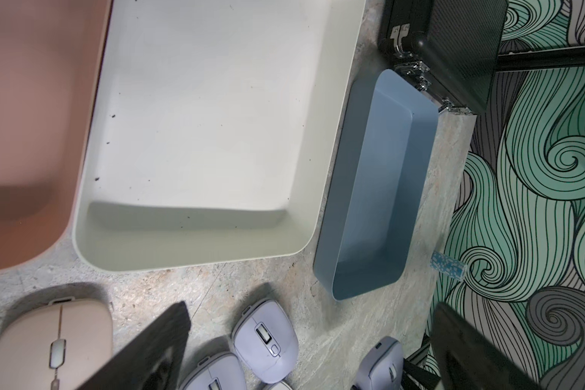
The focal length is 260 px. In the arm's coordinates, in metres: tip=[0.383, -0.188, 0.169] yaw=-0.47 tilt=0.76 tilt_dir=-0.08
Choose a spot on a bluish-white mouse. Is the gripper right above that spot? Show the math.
Bluish-white mouse: at (264, 335)
Where the gripper would land: (183, 203)
Error right in the picture ≈ 0.058 m
Error up in the picture ≈ -0.140 m
Picture right, in the arm's axes = (cos(yaw), sin(yaw)) = (cos(-0.47), sin(-0.47)) = (0.892, -0.453)
Picture up, in the arm's axes = (-sin(yaw), cos(yaw)) = (0.453, 0.892)
Move = error right × picture right + error up × picture up = 0.058 × (0.892, -0.453) + (-0.140) × (0.453, 0.892) = (-0.012, -0.151) m
Target = tip + move = (0.383, -0.188) + (-0.012, -0.151) = (0.371, -0.339) m
Length of the move = √((-0.012)² + (-0.151)²) = 0.151 m
Lined up (within 0.02 m)? 0.151 ≥ 0.02, so no
